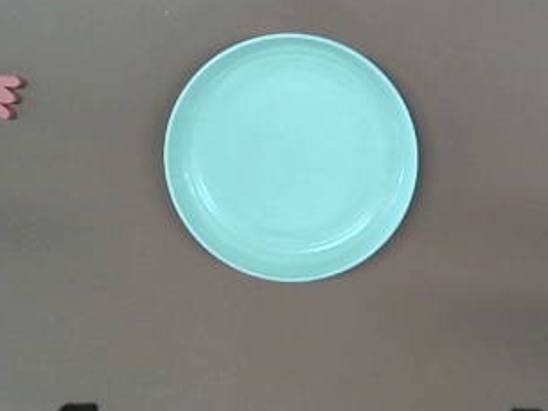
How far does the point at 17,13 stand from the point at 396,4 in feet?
0.989

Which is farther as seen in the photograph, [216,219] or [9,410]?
[9,410]

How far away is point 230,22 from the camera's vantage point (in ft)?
1.813

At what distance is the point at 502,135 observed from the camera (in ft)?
1.796

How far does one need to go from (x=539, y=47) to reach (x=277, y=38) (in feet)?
0.681

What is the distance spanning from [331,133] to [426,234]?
0.384ft

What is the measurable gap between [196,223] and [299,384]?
0.569 ft

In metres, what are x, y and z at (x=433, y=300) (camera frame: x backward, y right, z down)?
(-0.589, 0.138, 0.081)

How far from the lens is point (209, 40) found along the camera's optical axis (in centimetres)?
55.8

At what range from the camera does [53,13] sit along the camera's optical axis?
22.38 inches

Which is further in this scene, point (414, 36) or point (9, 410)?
point (9, 410)

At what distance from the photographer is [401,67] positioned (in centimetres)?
54.4

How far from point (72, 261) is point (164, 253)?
0.080 metres

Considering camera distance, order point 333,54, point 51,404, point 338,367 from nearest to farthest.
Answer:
point 333,54
point 338,367
point 51,404

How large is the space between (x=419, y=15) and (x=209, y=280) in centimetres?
28.3

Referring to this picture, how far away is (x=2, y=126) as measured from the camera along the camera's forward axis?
1.960 ft

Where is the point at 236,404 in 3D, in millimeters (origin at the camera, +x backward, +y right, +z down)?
(-636, -32, 177)

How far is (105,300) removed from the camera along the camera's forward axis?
0.626 m

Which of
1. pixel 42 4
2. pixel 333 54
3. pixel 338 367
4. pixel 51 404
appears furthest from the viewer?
pixel 51 404

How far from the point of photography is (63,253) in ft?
2.033

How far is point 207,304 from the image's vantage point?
2.018ft

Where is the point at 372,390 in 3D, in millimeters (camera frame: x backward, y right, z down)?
(-617, 89, 163)

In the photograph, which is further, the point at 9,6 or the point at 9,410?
the point at 9,410
